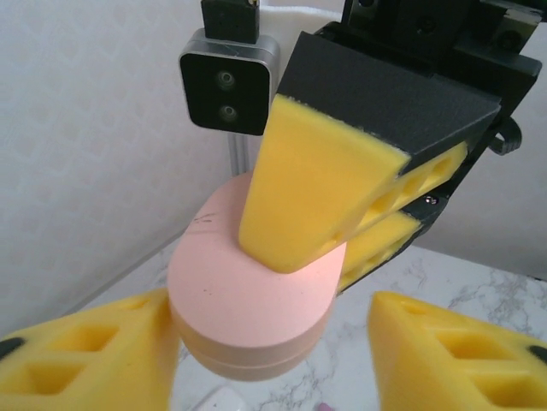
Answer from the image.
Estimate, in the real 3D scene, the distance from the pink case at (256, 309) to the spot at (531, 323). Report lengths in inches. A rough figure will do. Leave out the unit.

23

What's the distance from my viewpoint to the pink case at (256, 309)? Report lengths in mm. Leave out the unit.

67

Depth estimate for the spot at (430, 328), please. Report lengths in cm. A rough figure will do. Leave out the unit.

7

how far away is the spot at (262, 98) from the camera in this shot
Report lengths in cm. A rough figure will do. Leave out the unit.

15

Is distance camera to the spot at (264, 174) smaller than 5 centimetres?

Nope.

